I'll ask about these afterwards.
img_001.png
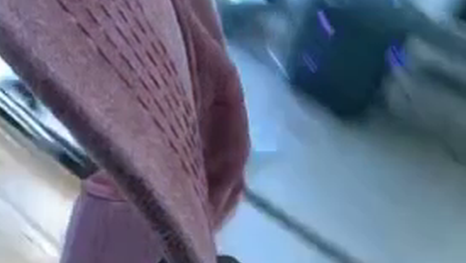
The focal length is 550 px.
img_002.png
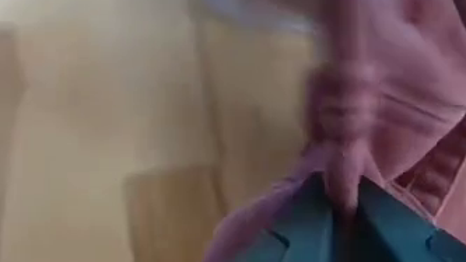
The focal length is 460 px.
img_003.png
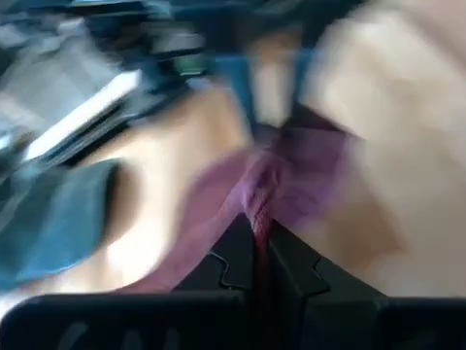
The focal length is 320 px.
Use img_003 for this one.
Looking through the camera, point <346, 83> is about twenty-eight centimetres away.
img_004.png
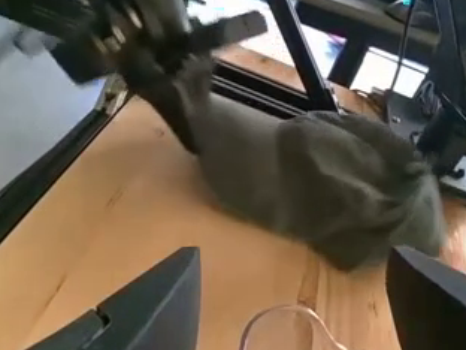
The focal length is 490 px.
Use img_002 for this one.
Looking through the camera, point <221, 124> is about twenty centimetres away.
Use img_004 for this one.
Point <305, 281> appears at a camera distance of thirty-nine centimetres.
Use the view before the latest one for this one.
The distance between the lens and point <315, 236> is twenty-two centimetres.
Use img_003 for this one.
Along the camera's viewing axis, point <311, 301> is six centimetres out.
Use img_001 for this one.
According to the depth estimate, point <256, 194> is two hundred thirteen centimetres from the camera.
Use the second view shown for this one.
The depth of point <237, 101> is twenty-one centimetres.
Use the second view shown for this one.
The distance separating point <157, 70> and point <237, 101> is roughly four centimetres.
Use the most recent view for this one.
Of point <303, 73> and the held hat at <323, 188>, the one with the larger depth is point <303, 73>.
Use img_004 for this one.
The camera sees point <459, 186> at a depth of fifty-six centimetres.
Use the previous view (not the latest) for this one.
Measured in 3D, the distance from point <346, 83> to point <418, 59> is six centimetres.
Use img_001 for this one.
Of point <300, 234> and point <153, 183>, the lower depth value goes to point <153, 183>.
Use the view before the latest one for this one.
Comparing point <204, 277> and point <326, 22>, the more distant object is point <326, 22>.
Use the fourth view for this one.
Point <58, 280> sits thirty-three centimetres from the camera.
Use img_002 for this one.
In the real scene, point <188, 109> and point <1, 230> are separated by eight centimetres, point to point.
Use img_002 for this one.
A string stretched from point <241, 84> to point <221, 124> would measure two centimetres.
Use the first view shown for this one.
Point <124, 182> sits eight centimetres from the camera.
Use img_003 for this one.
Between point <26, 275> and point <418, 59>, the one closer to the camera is point <418, 59>.
